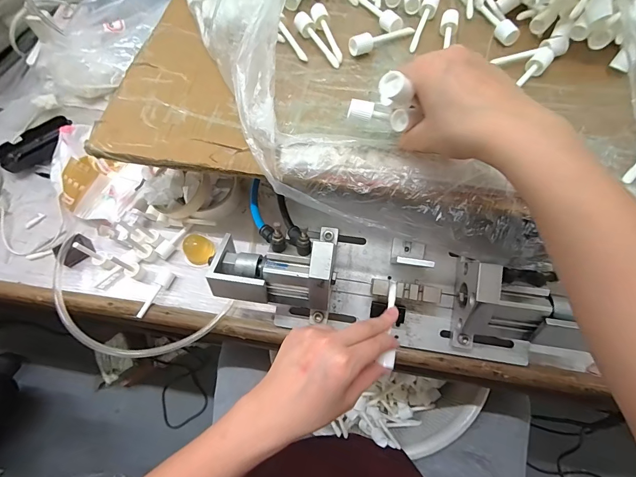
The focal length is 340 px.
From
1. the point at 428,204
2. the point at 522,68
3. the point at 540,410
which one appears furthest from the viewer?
the point at 540,410

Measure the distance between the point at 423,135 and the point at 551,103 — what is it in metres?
0.186

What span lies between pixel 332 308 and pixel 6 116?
2.096ft

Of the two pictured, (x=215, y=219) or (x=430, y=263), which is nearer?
(x=430, y=263)

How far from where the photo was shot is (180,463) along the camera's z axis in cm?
27.0

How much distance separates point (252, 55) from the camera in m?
0.315

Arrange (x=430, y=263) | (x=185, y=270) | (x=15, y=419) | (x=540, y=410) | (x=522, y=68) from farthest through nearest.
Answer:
1. (x=15, y=419)
2. (x=540, y=410)
3. (x=185, y=270)
4. (x=522, y=68)
5. (x=430, y=263)

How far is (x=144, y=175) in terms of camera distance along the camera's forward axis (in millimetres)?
469

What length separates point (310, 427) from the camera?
0.260m

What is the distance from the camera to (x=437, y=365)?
37.6cm

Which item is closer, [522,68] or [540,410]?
[522,68]

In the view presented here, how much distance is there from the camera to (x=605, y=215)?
17.9 centimetres

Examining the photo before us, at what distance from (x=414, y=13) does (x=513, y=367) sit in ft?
1.371

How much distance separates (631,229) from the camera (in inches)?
6.86

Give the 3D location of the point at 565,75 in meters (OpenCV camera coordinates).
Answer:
(0.259, -0.171, 0.351)

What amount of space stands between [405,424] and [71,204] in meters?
0.612

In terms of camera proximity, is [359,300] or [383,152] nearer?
[383,152]

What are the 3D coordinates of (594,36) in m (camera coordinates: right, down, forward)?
(0.276, -0.202, 0.335)

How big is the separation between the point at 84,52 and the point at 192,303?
426mm

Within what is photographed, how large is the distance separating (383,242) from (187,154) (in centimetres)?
22.9

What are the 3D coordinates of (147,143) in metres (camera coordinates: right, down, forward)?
(-0.175, -0.097, 0.343)

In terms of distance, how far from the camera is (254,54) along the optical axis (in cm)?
31.6

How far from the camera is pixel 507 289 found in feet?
1.038
